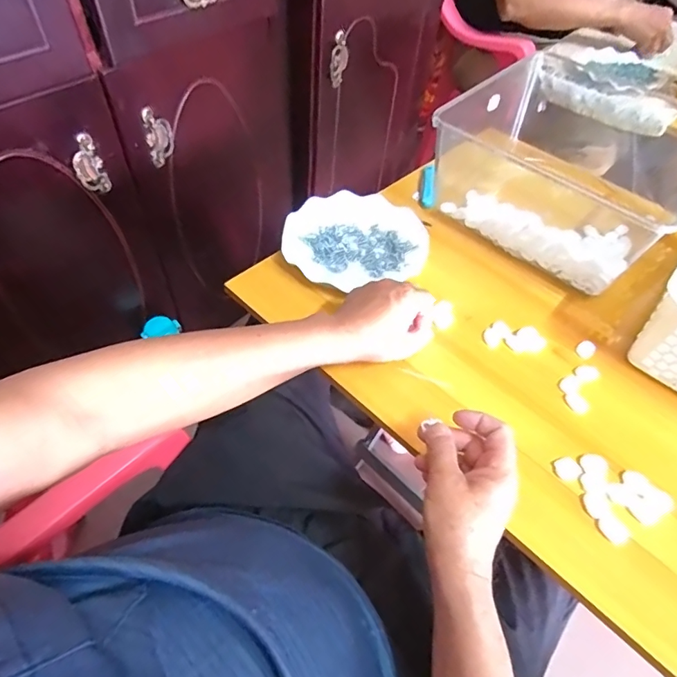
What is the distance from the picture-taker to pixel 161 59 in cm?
64.5

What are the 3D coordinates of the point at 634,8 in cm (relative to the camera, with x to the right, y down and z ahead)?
(64.0, -71.4, 102.2)

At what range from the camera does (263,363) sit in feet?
1.354

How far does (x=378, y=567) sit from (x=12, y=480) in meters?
0.304

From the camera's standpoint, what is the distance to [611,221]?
66.9 centimetres

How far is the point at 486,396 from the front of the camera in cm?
50.4

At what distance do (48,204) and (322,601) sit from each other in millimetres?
619

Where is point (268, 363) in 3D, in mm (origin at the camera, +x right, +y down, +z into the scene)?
(-62, 22, 414)

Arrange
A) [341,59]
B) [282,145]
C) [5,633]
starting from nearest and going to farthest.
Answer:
[5,633]
[341,59]
[282,145]

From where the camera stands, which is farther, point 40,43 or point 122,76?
point 122,76

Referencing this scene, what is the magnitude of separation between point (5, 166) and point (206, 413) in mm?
433

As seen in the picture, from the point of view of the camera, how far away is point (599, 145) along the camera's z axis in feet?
3.546

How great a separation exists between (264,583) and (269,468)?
178 millimetres

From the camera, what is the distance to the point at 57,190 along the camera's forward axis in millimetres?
640

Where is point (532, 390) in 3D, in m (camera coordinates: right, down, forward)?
(0.212, 0.057, 0.516)

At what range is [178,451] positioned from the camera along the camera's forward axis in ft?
1.627

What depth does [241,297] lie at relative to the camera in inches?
23.47

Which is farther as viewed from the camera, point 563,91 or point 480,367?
point 563,91

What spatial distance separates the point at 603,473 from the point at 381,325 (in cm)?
25.4

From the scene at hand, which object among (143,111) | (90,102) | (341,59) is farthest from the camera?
(341,59)

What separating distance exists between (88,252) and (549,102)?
97.3cm

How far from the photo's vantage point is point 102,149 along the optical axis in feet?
2.128
